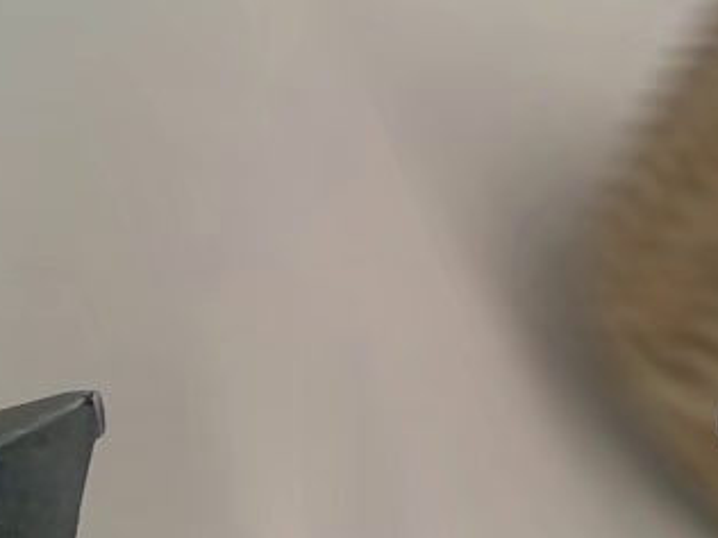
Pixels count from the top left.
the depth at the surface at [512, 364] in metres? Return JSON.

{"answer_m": 0.252}

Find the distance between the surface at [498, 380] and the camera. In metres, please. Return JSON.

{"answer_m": 0.247}

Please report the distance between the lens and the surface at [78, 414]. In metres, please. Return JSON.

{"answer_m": 0.094}

